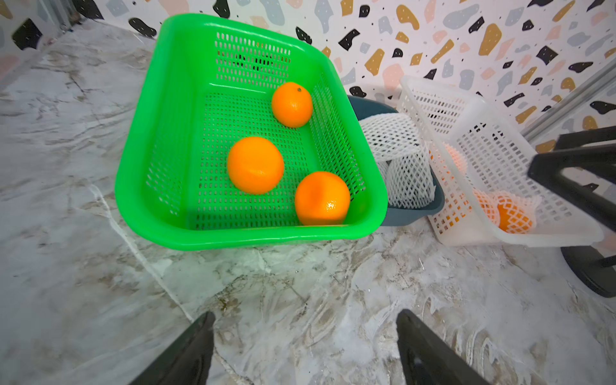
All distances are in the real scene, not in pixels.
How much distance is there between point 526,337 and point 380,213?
0.320 meters

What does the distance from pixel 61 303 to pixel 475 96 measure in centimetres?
74.8

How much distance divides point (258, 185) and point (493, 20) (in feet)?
1.894

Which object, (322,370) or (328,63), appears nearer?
(322,370)

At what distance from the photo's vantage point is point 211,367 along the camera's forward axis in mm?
206

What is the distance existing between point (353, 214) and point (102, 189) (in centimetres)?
30.3

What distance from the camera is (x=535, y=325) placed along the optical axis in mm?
339

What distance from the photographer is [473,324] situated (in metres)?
0.308

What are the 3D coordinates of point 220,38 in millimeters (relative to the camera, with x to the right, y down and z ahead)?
(-136, -246, 351)

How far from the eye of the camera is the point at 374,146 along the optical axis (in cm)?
32.7

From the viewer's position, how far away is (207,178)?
299 millimetres

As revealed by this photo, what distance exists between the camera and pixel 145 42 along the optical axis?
41.9 centimetres

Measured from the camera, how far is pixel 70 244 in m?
0.223

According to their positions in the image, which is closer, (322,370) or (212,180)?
(322,370)

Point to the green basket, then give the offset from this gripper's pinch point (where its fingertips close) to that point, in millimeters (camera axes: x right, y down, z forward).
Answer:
(249,238), offset (-48, -19, 93)

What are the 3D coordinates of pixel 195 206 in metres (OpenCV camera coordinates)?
(-0.139, 0.008, 0.275)

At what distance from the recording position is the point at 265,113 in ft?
1.328

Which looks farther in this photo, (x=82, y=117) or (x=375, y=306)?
(x=82, y=117)
